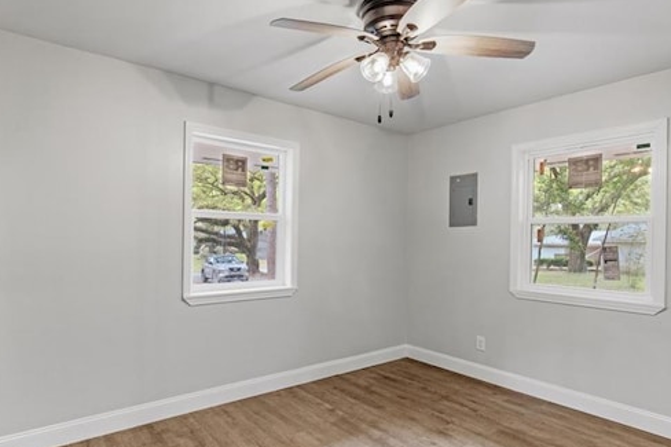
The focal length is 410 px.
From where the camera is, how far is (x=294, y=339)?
3.60m

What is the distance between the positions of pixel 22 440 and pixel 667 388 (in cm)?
412

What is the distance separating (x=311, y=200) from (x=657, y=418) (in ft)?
9.76

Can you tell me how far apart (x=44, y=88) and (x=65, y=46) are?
303 mm

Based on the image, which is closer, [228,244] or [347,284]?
[228,244]

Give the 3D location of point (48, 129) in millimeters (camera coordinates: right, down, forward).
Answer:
(-1744, -568, 2384)

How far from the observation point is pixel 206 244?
126 inches

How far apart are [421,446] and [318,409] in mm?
831

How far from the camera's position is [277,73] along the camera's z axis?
2935 mm

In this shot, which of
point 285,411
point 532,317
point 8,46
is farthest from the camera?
point 532,317

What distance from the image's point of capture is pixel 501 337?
380 centimetres

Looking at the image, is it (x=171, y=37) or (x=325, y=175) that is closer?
(x=171, y=37)

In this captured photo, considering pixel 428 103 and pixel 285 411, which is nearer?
pixel 285 411

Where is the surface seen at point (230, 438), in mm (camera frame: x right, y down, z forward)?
(-689, 1400, 2571)

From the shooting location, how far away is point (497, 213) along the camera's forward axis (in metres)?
3.91

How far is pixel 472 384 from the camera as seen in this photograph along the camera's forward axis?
375 cm

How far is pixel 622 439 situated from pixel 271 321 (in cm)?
258

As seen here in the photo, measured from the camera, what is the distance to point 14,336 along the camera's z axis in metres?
2.21

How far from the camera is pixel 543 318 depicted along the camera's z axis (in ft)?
11.7

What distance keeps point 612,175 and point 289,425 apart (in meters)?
3.05

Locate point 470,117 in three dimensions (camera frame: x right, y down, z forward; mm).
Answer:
(1254, -986, 4062)

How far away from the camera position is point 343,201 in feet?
13.3

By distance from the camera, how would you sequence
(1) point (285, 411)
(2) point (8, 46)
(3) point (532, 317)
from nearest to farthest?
(2) point (8, 46) → (1) point (285, 411) → (3) point (532, 317)
